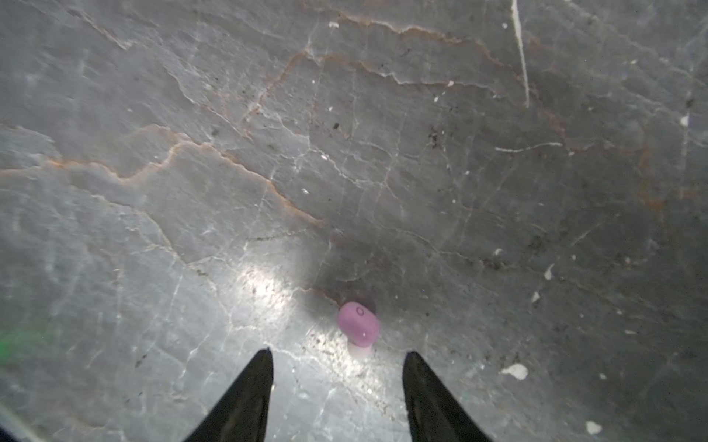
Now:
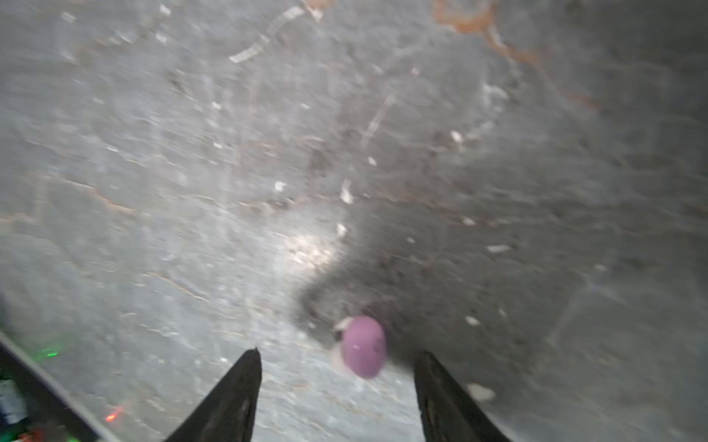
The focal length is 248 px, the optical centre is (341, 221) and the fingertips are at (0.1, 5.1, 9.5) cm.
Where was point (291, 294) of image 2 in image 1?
[473, 337]
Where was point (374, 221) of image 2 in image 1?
[561, 297]
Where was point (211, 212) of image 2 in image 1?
[422, 252]
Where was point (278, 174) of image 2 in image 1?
[501, 242]
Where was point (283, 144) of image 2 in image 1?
[513, 222]
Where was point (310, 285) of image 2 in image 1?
[493, 333]
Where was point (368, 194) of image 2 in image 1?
[564, 278]
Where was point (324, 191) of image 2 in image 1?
[533, 266]
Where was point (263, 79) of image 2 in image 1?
[515, 173]
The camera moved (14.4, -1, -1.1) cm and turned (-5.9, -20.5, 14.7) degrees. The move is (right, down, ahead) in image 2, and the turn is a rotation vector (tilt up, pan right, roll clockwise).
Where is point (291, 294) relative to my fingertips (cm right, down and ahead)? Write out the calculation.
Same point in image 1: (473, 337)
Lens distortion: small
With the camera's turn undone = (473, 337) rotated by (5.9, 20.5, -14.7) degrees = (645, 280)
Disparity in x = 645 - 291 = 354 px
Pixels from centre = 645 - 341 = 304 px
Depth = (focal length * move right - pixels from centre * move ahead) / disparity = (248 * 14.4 - 304 * (-1.1)) / 354 = (3571.2 - (-334.4)) / 354 = 3905.6 / 354 = 11.0 cm
Right of the camera ≈ -2.2 cm
Down from the camera ≈ 3.0 cm
From the fingertips = (right, down, depth) - fingertips = (-2.2, 3.0, 11.0) - (0.1, 5.1, 9.5) = (-2.3, -2.1, 1.5) cm
Between the fingers? no
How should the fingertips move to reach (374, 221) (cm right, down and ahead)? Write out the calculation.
Same point in image 1: (561, 297)
Lens distortion: small
With the camera's turn undone = (561, 297) rotated by (5.9, 20.5, -14.7) degrees = (820, 200)
Disparity in x = 820 - 374 = 446 px
Pixels from centre = 820 - 341 = 479 px
Depth = (focal length * move right - pixels from centre * move ahead) / disparity = (248 * 14.4 - 479 * (-1.1)) / 446 = (3571.2 - (-526.9)) / 446 = 4098.1 / 446 = 9.2 cm
Right of the camera = (x - centre x) * depth / focal length = (374 - 341) * 9.2 / 248 = 1.2 cm
Down from the camera = (y - centre y) * depth / focal length = (221 - 221) * 9.2 / 248 = 0.0 cm
From the fingertips = (right, down, depth) - fingertips = (1.2, 0.0, 9.2) - (0.1, 5.1, 9.5) = (1.1, -5.1, -0.3) cm
Between the fingers? no
